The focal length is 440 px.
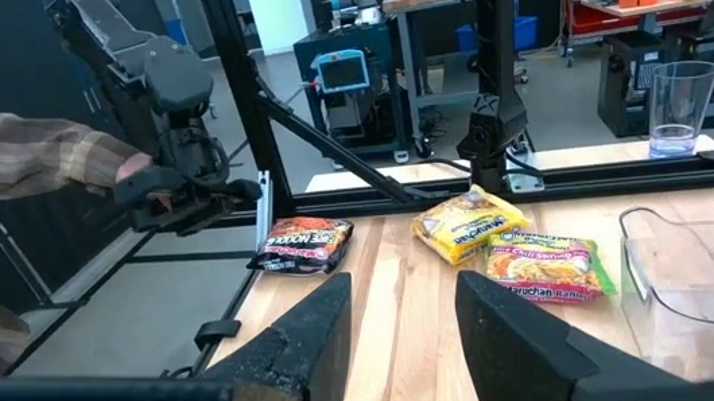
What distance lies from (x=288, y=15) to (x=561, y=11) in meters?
2.88

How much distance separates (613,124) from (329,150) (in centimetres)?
261.5

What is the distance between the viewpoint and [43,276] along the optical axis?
7.343 feet

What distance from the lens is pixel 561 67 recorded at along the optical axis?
4.03m

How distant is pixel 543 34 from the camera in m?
3.67

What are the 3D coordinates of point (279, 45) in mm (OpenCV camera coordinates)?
(-913, -1836, 5190)

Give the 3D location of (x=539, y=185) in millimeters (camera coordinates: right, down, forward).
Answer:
(290, -24, 687)

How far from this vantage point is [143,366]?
1674mm

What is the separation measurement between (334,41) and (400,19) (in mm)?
404

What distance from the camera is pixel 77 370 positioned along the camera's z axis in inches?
68.14

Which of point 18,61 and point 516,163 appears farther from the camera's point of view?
point 18,61

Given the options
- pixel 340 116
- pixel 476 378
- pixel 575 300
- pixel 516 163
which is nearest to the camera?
pixel 476 378

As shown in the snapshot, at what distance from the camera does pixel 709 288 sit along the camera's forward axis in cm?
46.6

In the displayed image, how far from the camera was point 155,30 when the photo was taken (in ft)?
9.84

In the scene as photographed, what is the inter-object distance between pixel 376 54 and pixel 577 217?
2.12 meters

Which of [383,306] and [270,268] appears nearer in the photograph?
[383,306]

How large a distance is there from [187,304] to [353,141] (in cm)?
148.5

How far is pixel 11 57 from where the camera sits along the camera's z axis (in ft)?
7.04

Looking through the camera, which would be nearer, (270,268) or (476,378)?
(476,378)

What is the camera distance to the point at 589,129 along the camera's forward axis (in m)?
2.78

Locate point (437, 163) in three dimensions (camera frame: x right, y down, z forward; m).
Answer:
(0.160, -0.073, 0.868)

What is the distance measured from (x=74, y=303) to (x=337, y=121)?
1.80 meters

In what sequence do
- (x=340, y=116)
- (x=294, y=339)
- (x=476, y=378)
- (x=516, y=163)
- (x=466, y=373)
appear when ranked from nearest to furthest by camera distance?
(x=294, y=339), (x=476, y=378), (x=466, y=373), (x=516, y=163), (x=340, y=116)
